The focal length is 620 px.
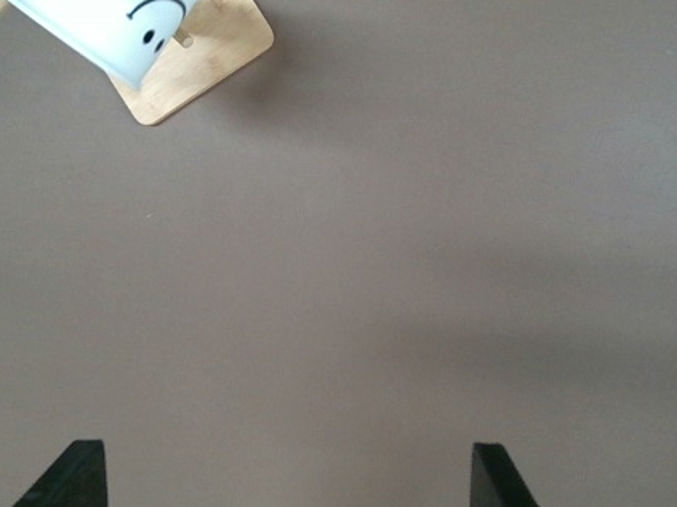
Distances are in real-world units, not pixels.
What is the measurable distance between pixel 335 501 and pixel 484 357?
0.222m

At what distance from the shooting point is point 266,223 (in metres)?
0.629

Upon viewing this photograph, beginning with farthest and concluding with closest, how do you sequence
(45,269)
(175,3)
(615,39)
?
(45,269), (615,39), (175,3)

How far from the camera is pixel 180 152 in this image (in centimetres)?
62.3

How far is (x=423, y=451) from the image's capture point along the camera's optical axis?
0.655 m

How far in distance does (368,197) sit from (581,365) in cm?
27.6

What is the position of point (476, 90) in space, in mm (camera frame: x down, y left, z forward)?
(-160, -134, 604)

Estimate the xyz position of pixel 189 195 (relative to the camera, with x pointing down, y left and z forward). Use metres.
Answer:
(-0.059, 0.151, 0.628)

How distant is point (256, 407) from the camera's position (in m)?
0.655

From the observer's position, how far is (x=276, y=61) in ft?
1.992

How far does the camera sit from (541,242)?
2.040 feet

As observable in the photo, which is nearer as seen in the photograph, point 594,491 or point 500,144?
point 500,144

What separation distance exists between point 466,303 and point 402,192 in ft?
0.425

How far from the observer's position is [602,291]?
0.626 metres

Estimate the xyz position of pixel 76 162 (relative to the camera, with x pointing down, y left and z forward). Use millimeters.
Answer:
(-94, 269, 628)

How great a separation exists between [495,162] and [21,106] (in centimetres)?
48.2

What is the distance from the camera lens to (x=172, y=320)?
2.120 ft

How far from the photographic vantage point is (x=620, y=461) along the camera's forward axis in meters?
0.647

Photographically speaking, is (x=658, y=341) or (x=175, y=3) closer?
(x=175, y=3)

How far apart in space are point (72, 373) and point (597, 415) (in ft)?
1.810

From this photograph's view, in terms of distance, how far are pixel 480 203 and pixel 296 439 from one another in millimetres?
310

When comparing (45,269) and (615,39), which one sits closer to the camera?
(615,39)

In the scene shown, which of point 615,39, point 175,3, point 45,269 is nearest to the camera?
point 175,3
